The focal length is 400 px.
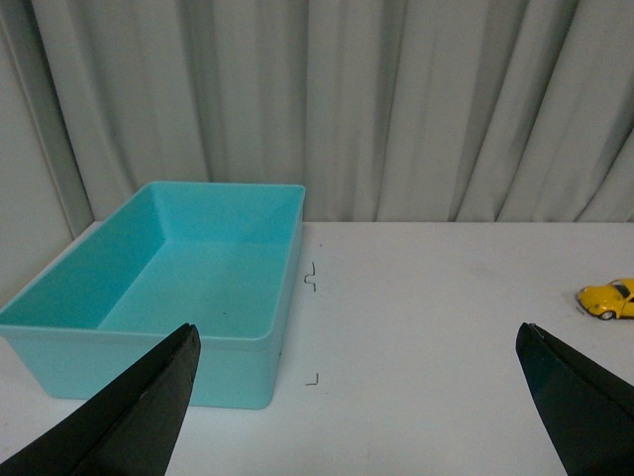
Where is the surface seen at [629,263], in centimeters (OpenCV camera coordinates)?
(49.5, 3.1, 61.9)

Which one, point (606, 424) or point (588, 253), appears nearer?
point (606, 424)

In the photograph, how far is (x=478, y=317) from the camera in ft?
1.627

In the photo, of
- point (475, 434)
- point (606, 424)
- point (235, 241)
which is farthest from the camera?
point (235, 241)

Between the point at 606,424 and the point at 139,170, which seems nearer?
the point at 606,424

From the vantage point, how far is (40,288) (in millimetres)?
382

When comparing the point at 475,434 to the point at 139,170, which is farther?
the point at 139,170

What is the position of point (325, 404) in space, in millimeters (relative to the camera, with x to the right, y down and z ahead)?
(9, 156, 384)

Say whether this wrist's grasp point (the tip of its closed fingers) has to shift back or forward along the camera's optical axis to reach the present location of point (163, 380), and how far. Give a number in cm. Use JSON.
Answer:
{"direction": "back", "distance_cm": 2.1}

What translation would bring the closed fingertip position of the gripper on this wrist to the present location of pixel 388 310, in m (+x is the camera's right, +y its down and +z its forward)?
(0.083, 0.064, 0.400)

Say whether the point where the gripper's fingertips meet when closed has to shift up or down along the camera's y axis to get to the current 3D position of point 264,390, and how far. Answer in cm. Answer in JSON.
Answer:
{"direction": "down", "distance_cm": 11.1}

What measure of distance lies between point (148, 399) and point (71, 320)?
42.0 cm

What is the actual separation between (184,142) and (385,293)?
1.176 ft

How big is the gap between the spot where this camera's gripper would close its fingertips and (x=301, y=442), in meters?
0.294

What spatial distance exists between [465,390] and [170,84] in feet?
1.713

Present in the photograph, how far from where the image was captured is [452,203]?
0.657m

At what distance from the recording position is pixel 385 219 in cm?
65.5

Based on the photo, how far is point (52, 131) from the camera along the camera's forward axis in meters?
0.566

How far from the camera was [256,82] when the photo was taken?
0.542 metres

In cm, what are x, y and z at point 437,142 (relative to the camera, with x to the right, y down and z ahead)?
(18.1, -15.2, 59.0)

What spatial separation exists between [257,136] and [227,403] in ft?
1.224

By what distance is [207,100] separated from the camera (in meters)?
0.566

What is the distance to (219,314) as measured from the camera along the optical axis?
48.5 centimetres

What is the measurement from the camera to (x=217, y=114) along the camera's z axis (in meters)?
0.574

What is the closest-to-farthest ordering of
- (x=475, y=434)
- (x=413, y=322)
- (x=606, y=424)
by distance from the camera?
(x=606, y=424) → (x=475, y=434) → (x=413, y=322)

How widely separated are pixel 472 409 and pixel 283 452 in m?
0.186

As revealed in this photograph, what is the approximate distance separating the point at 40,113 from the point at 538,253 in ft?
2.549
